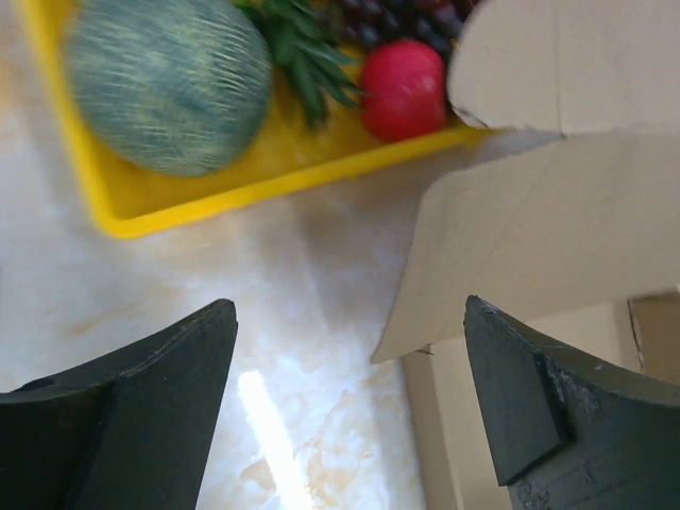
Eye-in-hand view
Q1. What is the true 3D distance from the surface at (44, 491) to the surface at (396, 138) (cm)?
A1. roughly 31.1 centimetres

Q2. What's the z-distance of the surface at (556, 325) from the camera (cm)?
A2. I'd estimate 40.9 centimetres.

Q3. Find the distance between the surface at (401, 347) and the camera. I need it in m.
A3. Depth: 0.265 metres.

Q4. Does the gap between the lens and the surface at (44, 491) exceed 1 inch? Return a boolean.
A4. true

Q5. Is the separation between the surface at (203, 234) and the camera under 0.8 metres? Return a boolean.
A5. true

